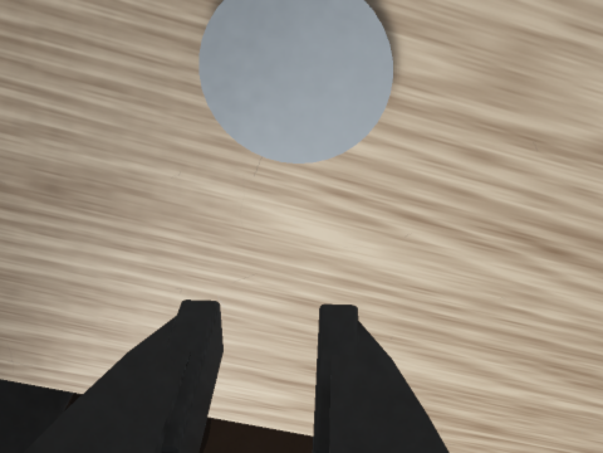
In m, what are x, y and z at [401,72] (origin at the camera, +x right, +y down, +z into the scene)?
(0.045, -0.069, 0.270)

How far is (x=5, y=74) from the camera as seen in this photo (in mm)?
279

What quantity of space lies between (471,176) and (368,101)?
0.216 ft

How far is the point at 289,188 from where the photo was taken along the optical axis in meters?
0.30

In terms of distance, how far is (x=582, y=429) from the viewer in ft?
1.25

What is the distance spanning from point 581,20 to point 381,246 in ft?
0.46

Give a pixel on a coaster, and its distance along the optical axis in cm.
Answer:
(295, 74), 26.9 cm

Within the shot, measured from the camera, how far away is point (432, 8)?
25.5 cm

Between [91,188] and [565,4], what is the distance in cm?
23.5

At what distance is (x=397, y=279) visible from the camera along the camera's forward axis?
1.074 feet

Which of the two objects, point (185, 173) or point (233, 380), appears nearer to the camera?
point (185, 173)

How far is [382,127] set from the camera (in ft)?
0.93

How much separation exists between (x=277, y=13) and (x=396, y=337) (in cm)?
19.1

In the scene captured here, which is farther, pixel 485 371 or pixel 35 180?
pixel 485 371

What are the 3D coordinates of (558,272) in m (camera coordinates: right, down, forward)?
(0.140, 0.025, 0.321)

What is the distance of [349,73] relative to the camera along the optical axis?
0.27 meters

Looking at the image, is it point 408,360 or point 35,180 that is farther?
point 408,360

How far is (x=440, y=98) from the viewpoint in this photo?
0.28 metres
